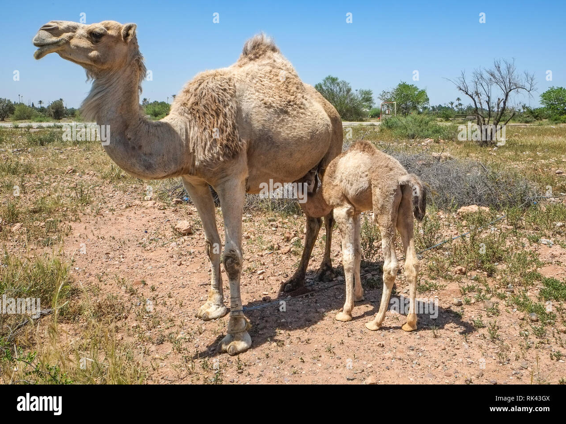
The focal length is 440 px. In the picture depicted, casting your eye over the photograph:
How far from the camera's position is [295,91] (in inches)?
208

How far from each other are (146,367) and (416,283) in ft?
9.19

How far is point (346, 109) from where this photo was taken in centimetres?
3815

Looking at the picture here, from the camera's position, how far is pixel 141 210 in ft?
30.1

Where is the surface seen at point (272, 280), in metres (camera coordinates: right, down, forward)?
(-0.15, 1.00, 6.39)

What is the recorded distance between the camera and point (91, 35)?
3.84m

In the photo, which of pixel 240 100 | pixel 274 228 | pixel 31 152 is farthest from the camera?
pixel 31 152

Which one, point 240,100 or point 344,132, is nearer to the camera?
point 240,100

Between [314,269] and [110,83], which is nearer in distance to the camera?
[110,83]

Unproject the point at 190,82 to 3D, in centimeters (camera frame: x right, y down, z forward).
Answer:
(-101, -141, 481)

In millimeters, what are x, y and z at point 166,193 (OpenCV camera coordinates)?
(-2671, -423, 10134)

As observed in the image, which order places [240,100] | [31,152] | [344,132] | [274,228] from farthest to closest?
[344,132] > [31,152] > [274,228] > [240,100]

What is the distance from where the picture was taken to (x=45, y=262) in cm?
604

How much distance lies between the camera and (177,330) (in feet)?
17.1

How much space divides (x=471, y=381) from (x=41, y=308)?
16.3 ft

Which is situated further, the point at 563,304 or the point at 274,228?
the point at 274,228

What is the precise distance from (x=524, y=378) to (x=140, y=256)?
5614 mm

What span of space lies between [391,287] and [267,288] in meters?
2.13

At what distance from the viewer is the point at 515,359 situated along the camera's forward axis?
406 cm

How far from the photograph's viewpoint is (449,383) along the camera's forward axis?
376cm

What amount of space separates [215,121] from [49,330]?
2771mm

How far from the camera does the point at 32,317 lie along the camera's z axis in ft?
17.1

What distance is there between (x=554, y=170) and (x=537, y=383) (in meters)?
10.5
